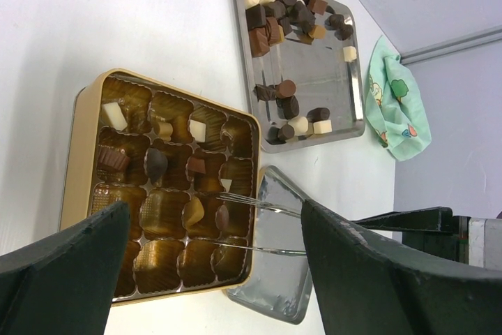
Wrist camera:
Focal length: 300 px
the silver tray at (300,62) sideways distance from gripper	5.5 inches to the right
L/R of the cream-white cube at (323,125) w.r.t. gripper	right
sideways move to the dark chocolate at (257,17)	2.2 inches to the right
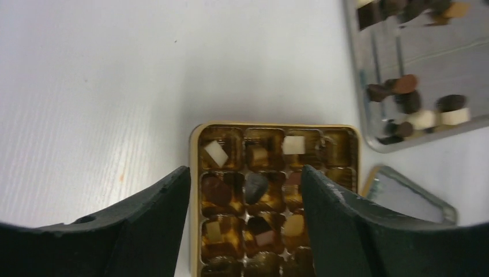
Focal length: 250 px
the gold tin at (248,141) sideways distance from gripper	0.1 inches to the right
L/R of the cream-white cube at (294,142) w.r.t. gripper	right
sideways move to the silver tray at (440,53)	11.9 inches to the right
